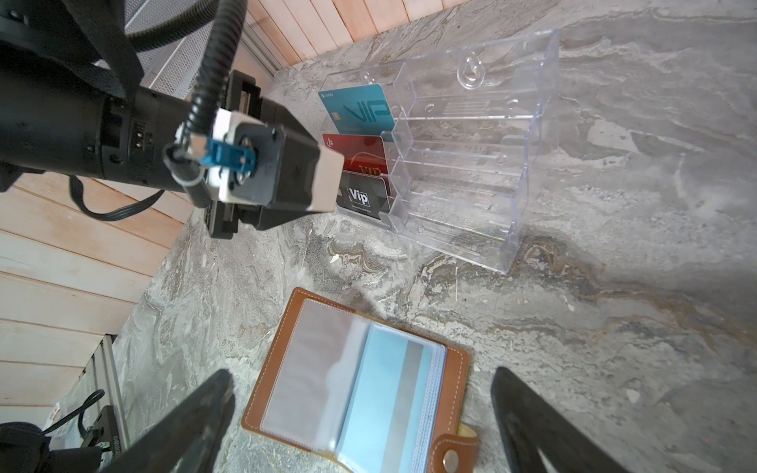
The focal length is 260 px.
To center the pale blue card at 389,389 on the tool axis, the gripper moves 2 centimetres right and 10 centimetres down.
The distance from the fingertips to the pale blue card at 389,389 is 12 centimetres.
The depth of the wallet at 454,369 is 18 centimetres.
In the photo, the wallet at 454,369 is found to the right of the gripper.
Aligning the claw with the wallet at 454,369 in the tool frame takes 7 centimetres right and 7 centimetres down.
